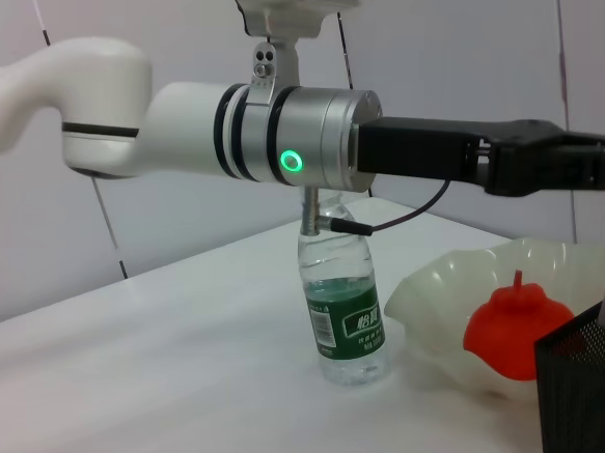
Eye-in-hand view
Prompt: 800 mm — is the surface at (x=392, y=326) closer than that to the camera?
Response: yes

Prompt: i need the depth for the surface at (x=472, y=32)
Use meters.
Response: ~0.700 m

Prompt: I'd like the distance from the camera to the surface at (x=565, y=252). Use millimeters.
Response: ~574 mm

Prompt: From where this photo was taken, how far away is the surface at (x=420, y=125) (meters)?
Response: ~0.364 m

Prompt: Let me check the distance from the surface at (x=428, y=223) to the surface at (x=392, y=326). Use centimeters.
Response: ~27.6 cm

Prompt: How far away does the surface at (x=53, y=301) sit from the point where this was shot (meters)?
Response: ~0.883 m

